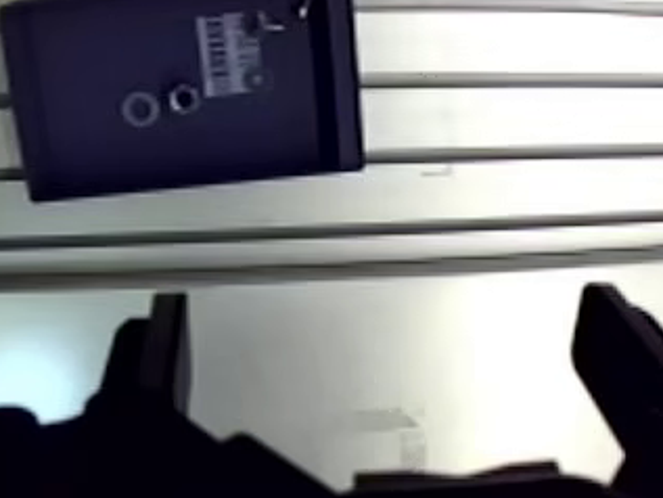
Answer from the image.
How far from the camera would you say the white label at x=231, y=40 is? Answer in a sentence.
I'd say 474 millimetres.
I want the one farther from the camera, the bearing at x=143, y=109 or the spot at pixel x=203, y=358. Answer in a sentence.
The spot at pixel x=203, y=358 is further.
Quick check: how far is the bearing at x=143, y=109 from the white label at x=231, y=40? Tell me briefly.
Roughly 70 millimetres in a straight line.
How far back from the lens is the spot at pixel x=503, y=80? Tell me briefly.
512 millimetres from the camera.
Can you tell me whether the dark shallow tray at x=76, y=139 or the spot at pixel x=454, y=356 is closer to the camera? Reply in plain English.
The dark shallow tray at x=76, y=139, by the look of it.
